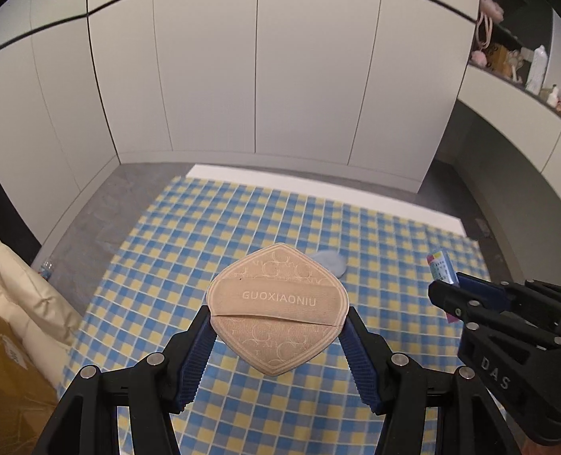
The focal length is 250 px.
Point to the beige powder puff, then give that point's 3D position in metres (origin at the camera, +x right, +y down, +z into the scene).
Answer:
(277, 309), at (-0.001, 0.036, 0.105)

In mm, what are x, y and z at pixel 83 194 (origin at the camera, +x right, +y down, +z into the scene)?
(-1070, -210, 1012)

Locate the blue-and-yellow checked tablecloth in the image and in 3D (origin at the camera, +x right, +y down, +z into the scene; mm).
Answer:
(238, 418), at (-39, 179, 175)

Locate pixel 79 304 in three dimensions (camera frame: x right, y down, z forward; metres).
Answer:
(-0.768, 0.275, 0.664)

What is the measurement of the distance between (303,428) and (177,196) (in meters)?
0.376

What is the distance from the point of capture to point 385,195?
1.181 metres

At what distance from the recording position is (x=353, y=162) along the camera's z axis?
1.166 metres

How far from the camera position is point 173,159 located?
1.261m

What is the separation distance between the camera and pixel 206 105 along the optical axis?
1.017m

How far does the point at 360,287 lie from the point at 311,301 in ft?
0.657

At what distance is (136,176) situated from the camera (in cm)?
118.9

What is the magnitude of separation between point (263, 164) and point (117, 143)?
3.031 ft

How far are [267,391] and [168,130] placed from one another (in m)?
1.288

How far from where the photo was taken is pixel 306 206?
38.0 centimetres

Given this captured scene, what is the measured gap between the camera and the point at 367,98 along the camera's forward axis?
35.88 inches

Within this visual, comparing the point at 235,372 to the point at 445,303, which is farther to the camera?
the point at 235,372

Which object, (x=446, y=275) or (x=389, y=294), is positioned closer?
(x=446, y=275)

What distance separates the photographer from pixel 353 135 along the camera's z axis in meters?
1.056

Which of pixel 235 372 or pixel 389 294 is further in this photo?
pixel 389 294
